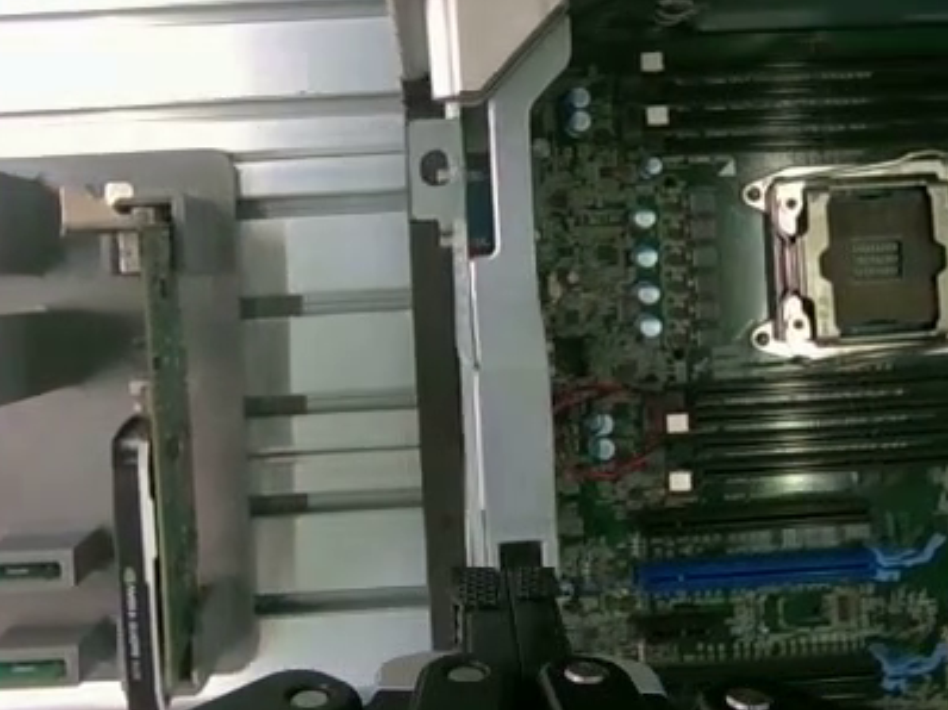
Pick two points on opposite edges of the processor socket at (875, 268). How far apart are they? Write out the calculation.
Real size ≈ 7.3 cm
Opposite edges: (870, 165), (880, 353)
Size in the image = √((880 − 870)² + (353 − 165)²) = 188 px
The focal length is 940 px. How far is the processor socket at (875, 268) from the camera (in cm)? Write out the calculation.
Distance = focal length × real size / size in the image = 940 × 7.3 / 188 = 36.5 cm
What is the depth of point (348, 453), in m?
0.38
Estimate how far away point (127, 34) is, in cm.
38.0
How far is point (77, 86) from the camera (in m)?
0.38
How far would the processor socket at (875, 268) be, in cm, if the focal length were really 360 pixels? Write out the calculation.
Distance = focal length × real size / size in the image = 360 × 7.3 / 188 = 14.0 cm
